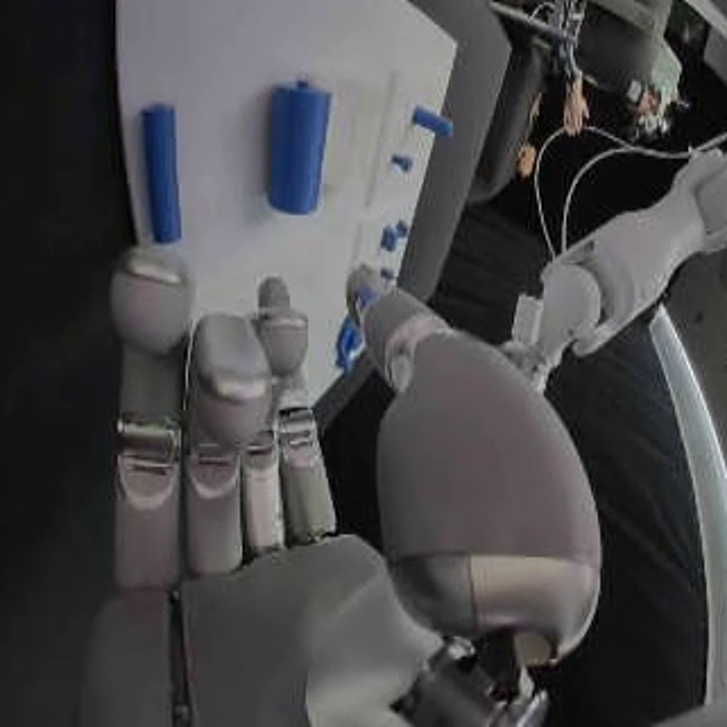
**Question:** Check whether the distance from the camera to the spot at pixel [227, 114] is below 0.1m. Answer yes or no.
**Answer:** No

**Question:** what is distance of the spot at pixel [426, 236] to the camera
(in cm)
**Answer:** 56.8cm from the camera.

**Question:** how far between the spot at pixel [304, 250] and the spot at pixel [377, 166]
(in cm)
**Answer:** About 10.5cm apart.

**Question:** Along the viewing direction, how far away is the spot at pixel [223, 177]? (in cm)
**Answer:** Maybe 14.6cm.

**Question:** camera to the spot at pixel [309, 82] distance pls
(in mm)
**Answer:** The depth is 162mm.

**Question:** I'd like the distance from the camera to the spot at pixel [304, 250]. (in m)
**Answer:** Around 0.245m.

